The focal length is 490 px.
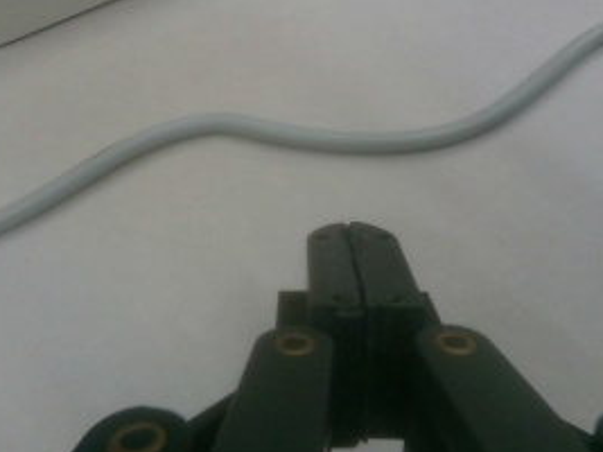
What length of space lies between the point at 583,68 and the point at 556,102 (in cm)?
1.9

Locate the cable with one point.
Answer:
(278,134)

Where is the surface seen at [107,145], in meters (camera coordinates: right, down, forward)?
(-0.073, -0.030, 0.186)

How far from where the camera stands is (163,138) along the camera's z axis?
0.18m

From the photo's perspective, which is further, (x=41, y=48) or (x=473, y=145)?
(x=41, y=48)

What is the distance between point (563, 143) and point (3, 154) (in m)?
0.21

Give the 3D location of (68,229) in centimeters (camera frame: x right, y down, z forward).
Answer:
(-8.2, 0.1, 17.4)

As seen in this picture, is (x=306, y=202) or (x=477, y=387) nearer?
(x=477, y=387)

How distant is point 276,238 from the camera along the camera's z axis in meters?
0.17

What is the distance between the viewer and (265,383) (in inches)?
2.52

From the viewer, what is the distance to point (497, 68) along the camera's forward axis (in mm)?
186

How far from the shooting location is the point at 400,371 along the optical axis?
0.261ft

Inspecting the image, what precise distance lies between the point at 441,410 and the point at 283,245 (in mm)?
109

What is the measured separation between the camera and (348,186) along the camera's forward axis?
173 millimetres

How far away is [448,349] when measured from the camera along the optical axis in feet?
0.23

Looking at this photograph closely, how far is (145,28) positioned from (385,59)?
100mm

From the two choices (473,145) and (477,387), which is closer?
(477,387)

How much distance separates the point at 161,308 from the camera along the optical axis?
16.1 centimetres
